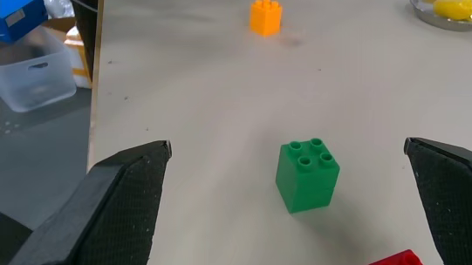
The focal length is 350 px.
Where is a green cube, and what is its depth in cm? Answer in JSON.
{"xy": [305, 175], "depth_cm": 21.8}
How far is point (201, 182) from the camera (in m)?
0.252
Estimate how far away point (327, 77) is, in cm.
39.6
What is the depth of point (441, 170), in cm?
8.4
